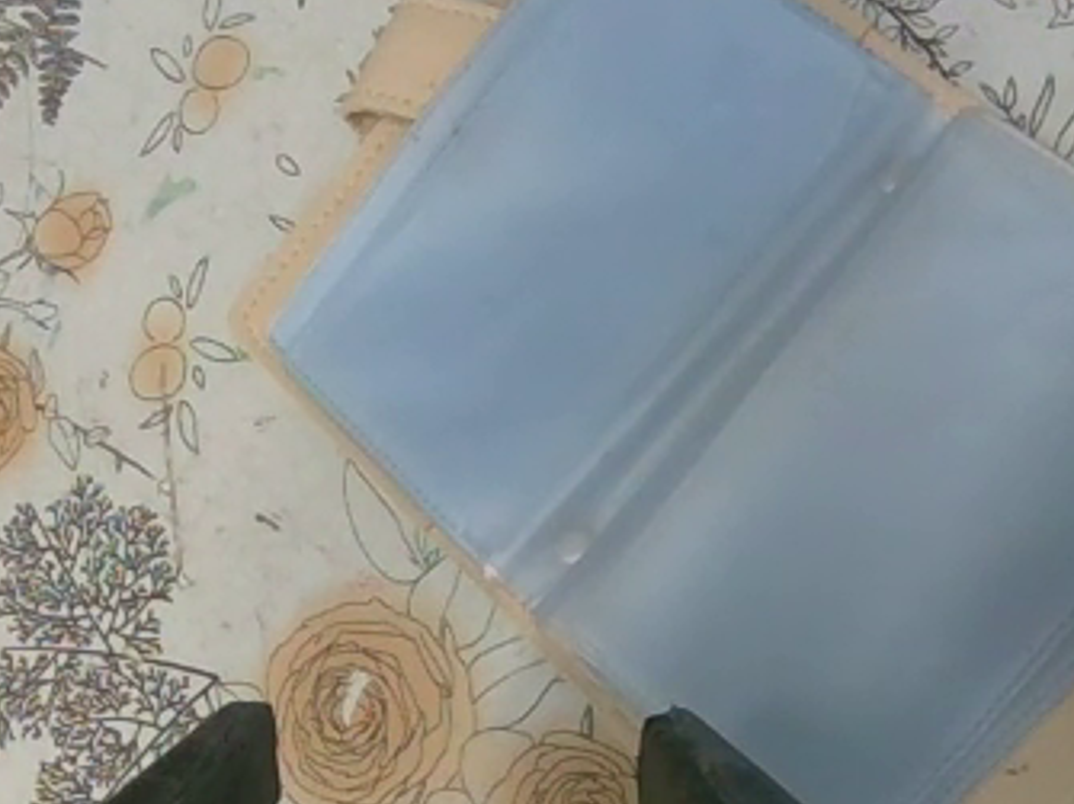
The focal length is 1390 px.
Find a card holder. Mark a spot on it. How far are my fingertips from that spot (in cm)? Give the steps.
Where the fingertips would meet: pixel (454, 740), depth: about 14.9 cm
Card holder: pixel (905, 475), depth: about 19.5 cm
Ahead = object depth - fingertip depth = 19.5 - 14.9 = 4.6 cm
Right of the fingertips: about 6.3 cm
Down from the fingertips: about -3.2 cm
Straight-line distance = sqrt(ahead^2 + right^2 + down^2) = sqrt(4.6^2 + 6.3^2 + (-3.2)^2) = 8.4 cm
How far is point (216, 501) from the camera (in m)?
0.252
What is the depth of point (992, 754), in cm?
18.5
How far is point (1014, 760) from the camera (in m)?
0.184
